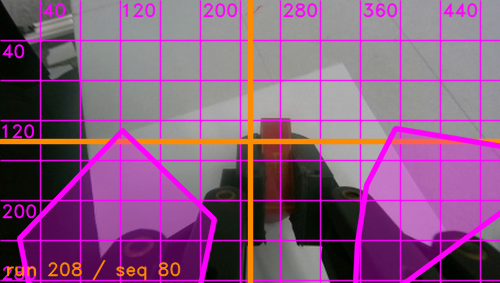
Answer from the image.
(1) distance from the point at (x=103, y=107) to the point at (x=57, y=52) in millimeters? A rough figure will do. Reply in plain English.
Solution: That's roughly 1003 millimeters.
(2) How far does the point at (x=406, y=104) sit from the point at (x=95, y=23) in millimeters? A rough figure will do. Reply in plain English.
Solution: Best guess: 200 millimeters.
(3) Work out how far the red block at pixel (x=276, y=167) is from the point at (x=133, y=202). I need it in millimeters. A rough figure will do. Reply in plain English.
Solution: Looks like 76 millimeters.
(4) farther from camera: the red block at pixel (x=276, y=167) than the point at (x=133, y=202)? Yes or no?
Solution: no
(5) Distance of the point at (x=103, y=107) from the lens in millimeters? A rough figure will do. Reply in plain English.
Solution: 144 millimeters or so.
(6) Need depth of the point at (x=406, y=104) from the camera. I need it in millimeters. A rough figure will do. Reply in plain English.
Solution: Somewhere near 142 millimeters.
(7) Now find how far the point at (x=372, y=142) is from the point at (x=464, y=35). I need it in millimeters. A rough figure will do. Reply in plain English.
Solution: About 100 millimeters.
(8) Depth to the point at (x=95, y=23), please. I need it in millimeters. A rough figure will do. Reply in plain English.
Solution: The depth is 169 millimeters.
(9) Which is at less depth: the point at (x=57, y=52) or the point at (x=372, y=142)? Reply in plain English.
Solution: Going with the point at (x=372, y=142).
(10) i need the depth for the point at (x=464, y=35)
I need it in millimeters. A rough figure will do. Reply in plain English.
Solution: Estimated at 159 millimeters.
